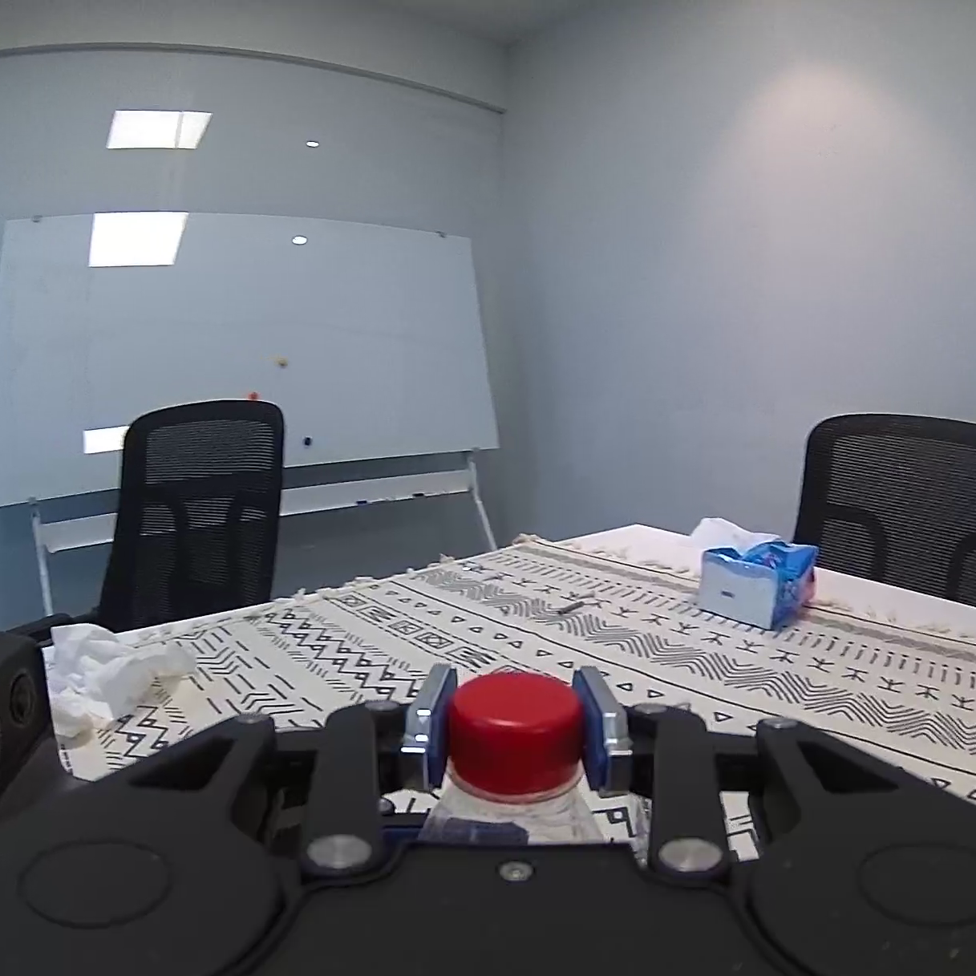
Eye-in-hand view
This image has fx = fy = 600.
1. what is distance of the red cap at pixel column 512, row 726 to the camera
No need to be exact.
0.10 meters.
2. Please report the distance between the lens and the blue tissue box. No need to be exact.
0.62 meters.
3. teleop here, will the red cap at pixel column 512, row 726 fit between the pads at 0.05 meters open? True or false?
True.
